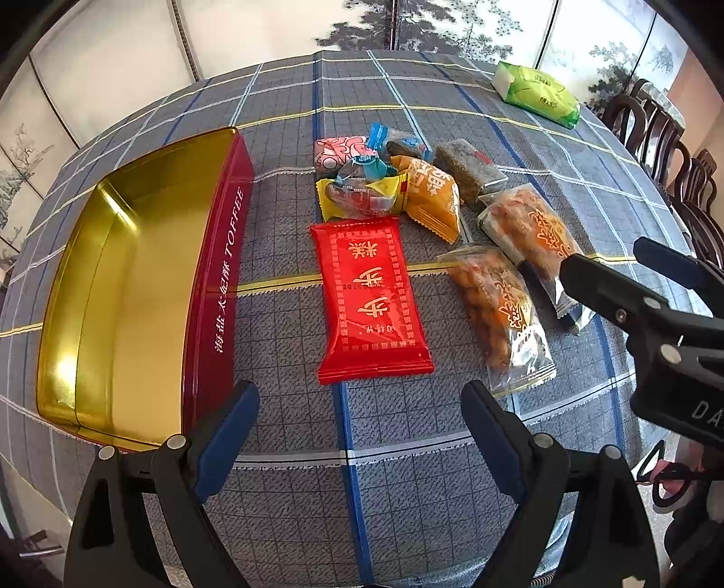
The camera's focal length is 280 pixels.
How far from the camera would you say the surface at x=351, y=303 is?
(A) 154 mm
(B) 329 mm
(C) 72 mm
(A) 154 mm

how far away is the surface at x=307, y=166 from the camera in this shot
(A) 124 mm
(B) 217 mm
(B) 217 mm

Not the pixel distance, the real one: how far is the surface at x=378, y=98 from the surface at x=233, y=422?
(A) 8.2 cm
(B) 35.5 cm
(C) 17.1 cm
(B) 35.5 cm

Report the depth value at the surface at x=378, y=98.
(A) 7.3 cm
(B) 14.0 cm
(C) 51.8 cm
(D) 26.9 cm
(D) 26.9 cm

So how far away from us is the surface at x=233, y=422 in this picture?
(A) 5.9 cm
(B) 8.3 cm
(B) 8.3 cm

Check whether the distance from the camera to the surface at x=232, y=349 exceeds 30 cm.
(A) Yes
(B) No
(B) No

